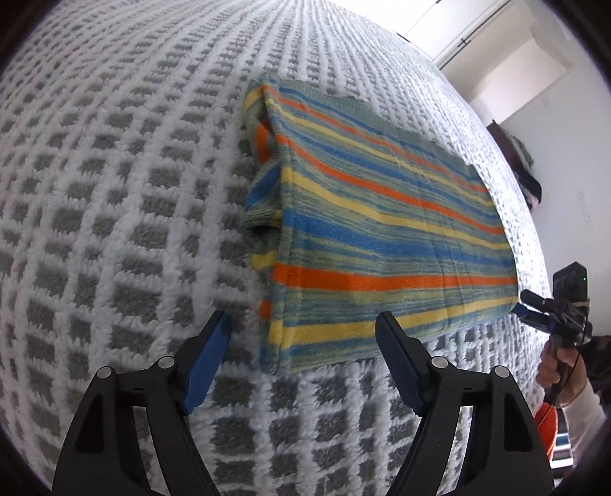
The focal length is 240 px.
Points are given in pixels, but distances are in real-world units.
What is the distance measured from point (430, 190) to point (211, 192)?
21.9 cm

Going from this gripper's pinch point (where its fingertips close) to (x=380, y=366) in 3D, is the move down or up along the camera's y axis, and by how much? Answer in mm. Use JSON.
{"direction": "down", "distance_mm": 31}

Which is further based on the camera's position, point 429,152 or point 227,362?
point 429,152

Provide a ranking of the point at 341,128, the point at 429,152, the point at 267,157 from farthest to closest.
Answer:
the point at 429,152, the point at 341,128, the point at 267,157

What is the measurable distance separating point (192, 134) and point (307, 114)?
10.0 centimetres

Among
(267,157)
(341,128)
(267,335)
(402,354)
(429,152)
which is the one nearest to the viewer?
(402,354)

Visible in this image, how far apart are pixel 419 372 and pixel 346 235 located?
0.298 feet

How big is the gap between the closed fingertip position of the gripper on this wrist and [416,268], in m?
0.094

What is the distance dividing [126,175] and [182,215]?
42 millimetres

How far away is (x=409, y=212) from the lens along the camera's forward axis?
187mm

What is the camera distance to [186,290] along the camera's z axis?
9.7 centimetres

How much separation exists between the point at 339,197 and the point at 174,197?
100 millimetres

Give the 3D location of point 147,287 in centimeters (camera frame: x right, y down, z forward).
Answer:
(-6.9, 1.5, 8.8)

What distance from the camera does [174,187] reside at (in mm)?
107

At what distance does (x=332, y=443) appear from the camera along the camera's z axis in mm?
94

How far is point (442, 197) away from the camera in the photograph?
0.752ft

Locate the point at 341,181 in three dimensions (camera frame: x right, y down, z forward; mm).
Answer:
(28, -52, 160)

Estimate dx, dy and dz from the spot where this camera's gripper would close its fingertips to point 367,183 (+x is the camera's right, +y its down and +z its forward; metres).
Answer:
(0.051, -0.091, 0.044)

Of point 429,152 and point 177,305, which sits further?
point 429,152

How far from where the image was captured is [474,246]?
0.227 metres

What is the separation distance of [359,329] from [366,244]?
54 millimetres

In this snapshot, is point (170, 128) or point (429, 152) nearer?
point (170, 128)

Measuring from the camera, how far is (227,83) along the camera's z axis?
0.148 metres

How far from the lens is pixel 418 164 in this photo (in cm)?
23.2

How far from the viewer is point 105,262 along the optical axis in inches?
3.16

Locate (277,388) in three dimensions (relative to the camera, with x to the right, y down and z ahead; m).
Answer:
(-0.012, 0.063, 0.098)

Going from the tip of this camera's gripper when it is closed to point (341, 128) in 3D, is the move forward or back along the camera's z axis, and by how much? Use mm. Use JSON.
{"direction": "forward", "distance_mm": 58}
